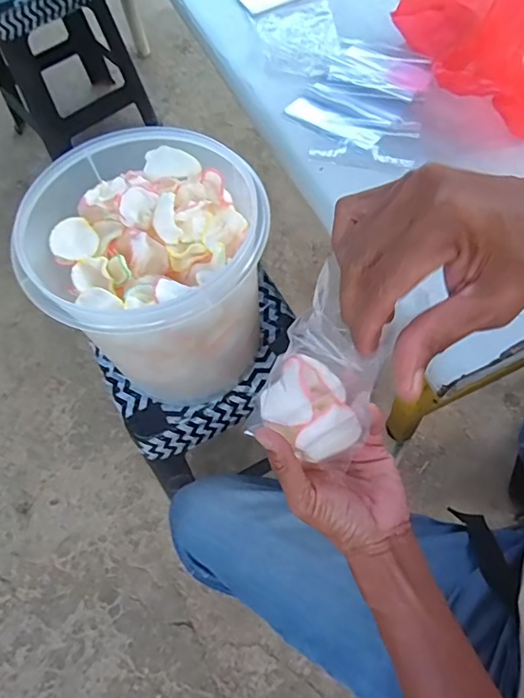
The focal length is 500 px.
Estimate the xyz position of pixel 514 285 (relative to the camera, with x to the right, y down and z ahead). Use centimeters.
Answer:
(12.1, -3.1, 23.3)

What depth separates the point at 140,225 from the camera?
1.780 feet

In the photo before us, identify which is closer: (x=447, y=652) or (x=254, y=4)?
(x=447, y=652)

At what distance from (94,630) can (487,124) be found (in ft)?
3.470

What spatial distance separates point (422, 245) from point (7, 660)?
3.613 feet

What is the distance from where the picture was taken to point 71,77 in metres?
1.663

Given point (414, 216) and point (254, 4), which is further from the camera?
point (254, 4)

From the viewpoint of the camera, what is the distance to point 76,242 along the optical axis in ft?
1.772

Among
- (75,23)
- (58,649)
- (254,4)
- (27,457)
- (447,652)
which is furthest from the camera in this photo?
(75,23)

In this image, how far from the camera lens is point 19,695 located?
0.926 metres

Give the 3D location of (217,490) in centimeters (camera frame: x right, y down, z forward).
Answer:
(-4.9, 15.6, 55.5)

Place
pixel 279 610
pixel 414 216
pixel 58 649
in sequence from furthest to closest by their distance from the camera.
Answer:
pixel 58 649, pixel 279 610, pixel 414 216

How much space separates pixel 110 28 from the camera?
52.60 inches

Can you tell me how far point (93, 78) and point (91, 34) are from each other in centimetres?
16.6

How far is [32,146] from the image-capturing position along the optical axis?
5.207 ft

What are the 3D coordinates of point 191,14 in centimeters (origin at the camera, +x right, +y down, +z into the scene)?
(-10.6, -50.9, 74.7)

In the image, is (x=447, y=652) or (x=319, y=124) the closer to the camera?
(x=447, y=652)

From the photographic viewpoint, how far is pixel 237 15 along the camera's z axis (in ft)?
2.346

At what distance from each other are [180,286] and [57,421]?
2.640 ft

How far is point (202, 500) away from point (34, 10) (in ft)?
4.121

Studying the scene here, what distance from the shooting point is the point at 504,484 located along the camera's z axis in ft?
3.363

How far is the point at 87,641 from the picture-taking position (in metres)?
0.956

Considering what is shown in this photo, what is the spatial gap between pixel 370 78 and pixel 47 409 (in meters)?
0.980
